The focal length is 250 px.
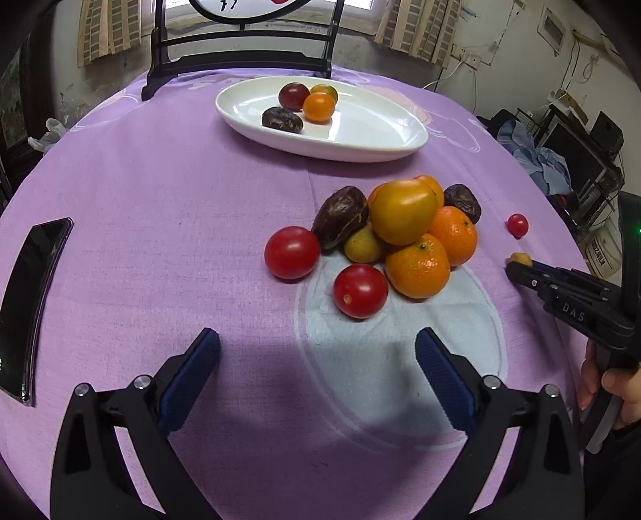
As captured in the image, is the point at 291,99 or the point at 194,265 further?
the point at 291,99

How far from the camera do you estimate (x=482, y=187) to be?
0.268 metres

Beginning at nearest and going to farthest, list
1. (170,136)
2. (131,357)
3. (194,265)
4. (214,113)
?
1. (131,357)
2. (194,265)
3. (170,136)
4. (214,113)

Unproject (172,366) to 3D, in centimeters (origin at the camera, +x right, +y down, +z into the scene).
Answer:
(-5.5, 3.9, 7.6)

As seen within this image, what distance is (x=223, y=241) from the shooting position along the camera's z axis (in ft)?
0.498

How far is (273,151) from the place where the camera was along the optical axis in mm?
218

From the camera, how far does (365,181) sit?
0.702 ft

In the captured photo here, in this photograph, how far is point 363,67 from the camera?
2.759 feet

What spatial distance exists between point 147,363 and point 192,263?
6.7 centimetres

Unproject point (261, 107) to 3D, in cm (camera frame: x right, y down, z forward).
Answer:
(-7.1, -20.2, 26.7)

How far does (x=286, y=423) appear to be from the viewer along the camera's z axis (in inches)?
3.92

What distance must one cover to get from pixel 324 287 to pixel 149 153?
0.224 m

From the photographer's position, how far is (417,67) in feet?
2.653

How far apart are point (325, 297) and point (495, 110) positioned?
5.210ft

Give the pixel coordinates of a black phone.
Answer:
[30, 296]

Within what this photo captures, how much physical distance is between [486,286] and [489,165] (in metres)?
0.277

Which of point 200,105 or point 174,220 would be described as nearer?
point 174,220

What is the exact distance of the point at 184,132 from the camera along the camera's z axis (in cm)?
22.0

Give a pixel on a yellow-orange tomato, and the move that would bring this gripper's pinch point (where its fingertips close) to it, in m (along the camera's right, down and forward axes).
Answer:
(403, 216), offset (0.045, -0.059, -0.009)

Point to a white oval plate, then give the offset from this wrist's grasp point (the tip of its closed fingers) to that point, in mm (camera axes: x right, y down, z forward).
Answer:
(373,132), offset (70, -197, 139)
